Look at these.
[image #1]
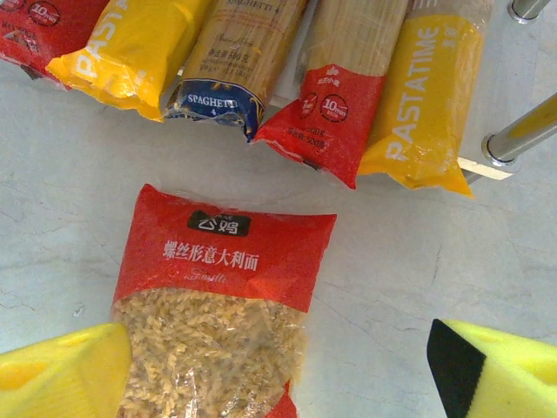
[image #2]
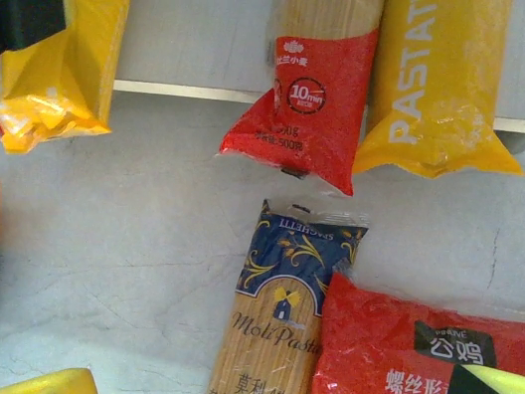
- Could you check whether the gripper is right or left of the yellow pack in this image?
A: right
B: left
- A: right
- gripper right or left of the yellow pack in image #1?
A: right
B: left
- A: right
